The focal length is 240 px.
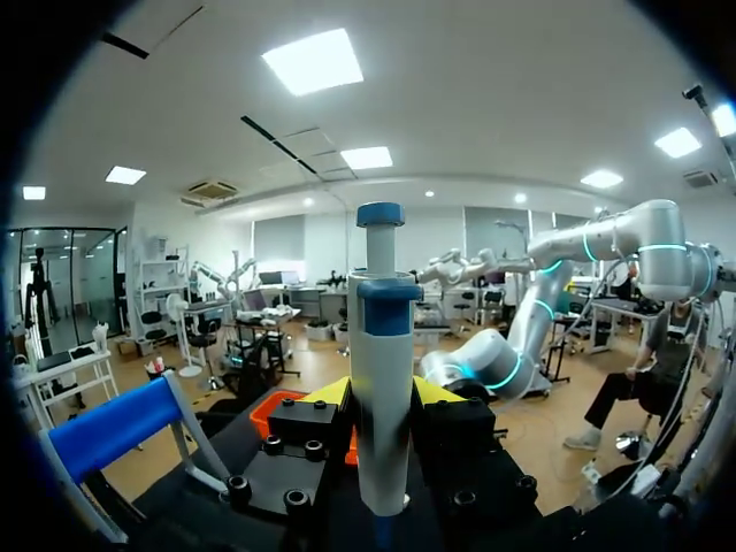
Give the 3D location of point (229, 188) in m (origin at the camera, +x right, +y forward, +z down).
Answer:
(-2.491, 3.241, -1.659)

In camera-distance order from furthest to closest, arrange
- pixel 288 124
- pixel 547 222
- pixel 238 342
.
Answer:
pixel 547 222, pixel 238 342, pixel 288 124

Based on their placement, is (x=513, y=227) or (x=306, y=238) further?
(x=306, y=238)

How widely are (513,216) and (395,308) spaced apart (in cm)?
586.1

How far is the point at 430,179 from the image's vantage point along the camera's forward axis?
348.9 centimetres

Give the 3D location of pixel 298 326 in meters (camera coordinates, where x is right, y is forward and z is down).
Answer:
(-1.638, 4.692, 0.764)

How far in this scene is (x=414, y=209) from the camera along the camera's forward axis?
5.120m

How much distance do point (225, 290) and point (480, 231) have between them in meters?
4.897

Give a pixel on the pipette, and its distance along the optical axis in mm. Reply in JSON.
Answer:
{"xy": [380, 381], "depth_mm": 82}

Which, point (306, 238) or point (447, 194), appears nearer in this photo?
point (447, 194)

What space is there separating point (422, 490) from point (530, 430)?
1.593 meters

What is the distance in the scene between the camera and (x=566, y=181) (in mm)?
2900

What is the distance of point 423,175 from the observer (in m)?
3.484

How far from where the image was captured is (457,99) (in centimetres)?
157.4

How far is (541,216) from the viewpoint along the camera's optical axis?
4.719 meters

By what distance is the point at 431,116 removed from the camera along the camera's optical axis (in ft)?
6.263

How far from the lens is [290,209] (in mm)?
4850

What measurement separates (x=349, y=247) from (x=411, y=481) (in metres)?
5.256
